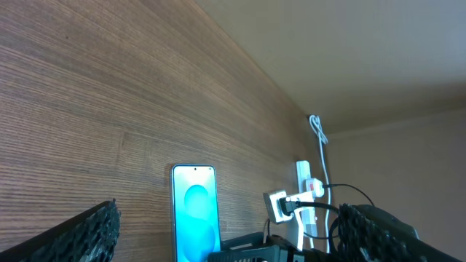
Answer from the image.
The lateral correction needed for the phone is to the left.
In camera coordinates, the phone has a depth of 30 cm.
